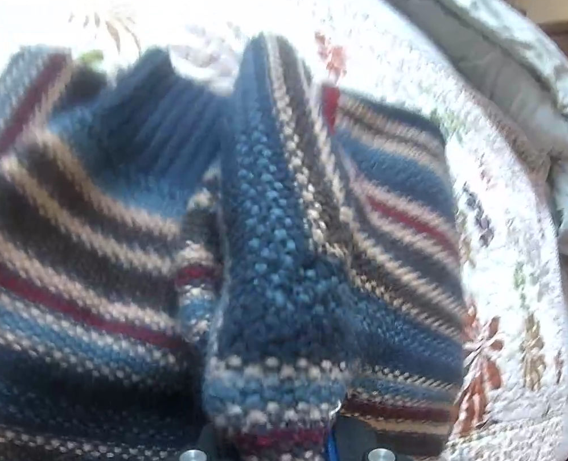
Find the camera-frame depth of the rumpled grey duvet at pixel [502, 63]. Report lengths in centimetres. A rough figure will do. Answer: 62cm.
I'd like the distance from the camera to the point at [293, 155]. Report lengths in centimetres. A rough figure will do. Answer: 12cm.
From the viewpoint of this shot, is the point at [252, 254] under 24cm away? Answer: Yes.
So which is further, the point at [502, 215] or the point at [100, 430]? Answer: The point at [502, 215].
